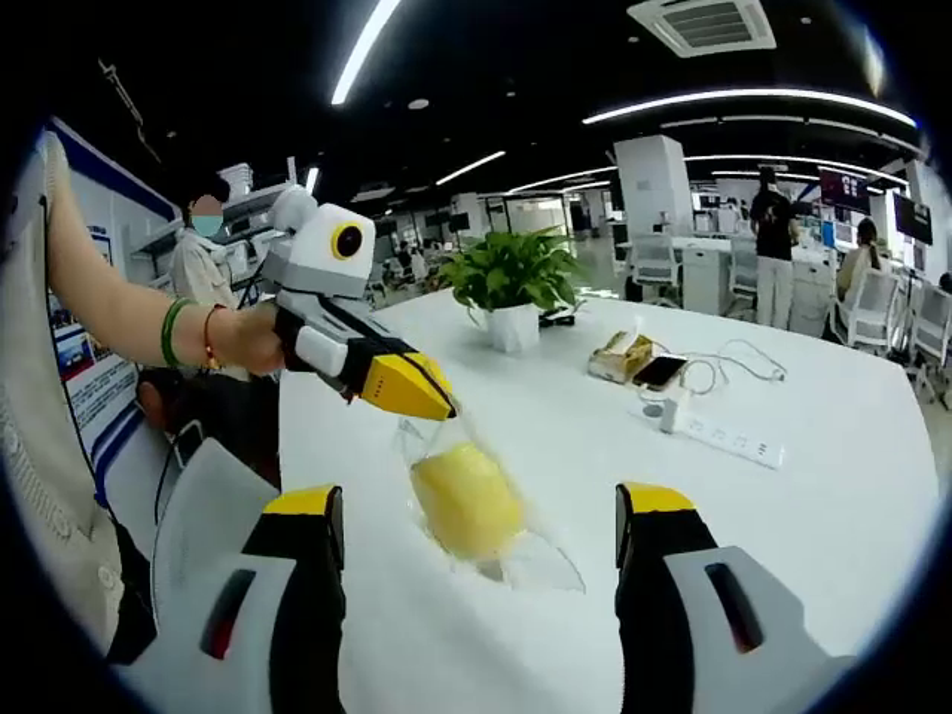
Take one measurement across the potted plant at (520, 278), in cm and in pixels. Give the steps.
Actual size ≈ 25.2 cm
Edges: (483, 309), (558, 248)
Size in the image = √((558 − 483)² + (309 − 248)²) = 97 px
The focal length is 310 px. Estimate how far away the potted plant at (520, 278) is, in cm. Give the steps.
Depth = focal length × actual size / size in the image = 310 × 25.2 / 97 = 80.5 cm
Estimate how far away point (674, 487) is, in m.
0.326
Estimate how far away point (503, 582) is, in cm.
26.9
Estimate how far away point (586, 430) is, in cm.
48.9
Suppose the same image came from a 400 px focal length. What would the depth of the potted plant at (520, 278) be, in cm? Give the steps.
Depth = focal length × actual size / size in the image = 400 × 25.2 / 97 = 103.9 cm
